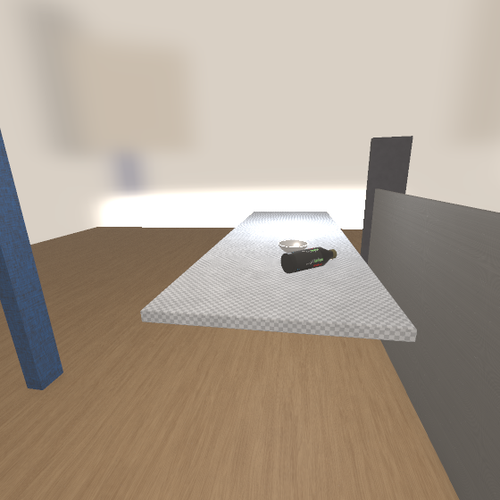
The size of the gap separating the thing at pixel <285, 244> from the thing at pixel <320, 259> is 9 centimetres.
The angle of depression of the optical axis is 16°.
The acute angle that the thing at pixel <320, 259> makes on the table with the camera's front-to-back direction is 62°.
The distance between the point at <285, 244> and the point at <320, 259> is 25 centimetres.
